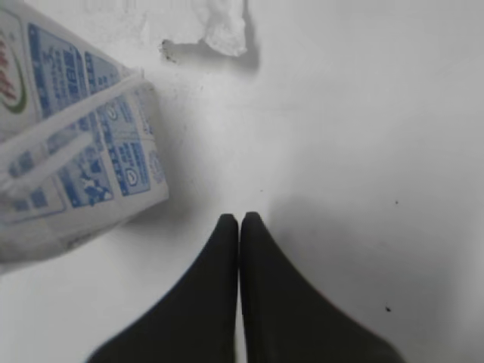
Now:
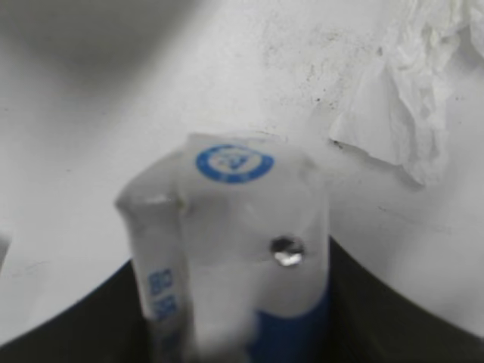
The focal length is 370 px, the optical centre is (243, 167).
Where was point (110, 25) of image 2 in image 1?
out of view
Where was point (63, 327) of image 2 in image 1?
on the gripper
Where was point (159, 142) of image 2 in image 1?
hidden
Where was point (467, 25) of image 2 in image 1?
out of view
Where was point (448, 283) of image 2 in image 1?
[314, 156]
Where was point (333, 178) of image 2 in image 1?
[176, 91]
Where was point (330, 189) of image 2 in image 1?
[177, 102]
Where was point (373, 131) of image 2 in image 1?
[168, 19]
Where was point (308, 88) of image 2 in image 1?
[126, 18]
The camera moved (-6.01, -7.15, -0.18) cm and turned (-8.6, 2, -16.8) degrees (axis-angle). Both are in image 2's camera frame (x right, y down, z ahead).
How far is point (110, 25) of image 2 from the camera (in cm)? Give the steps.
Same point in image 1: out of view, so can't triangulate
Estimated depth ≈ 15.8 cm
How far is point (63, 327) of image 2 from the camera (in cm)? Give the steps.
Same point in image 1: it moves with the camera, so can't triangulate
Estimated depth ≈ 6.4 cm
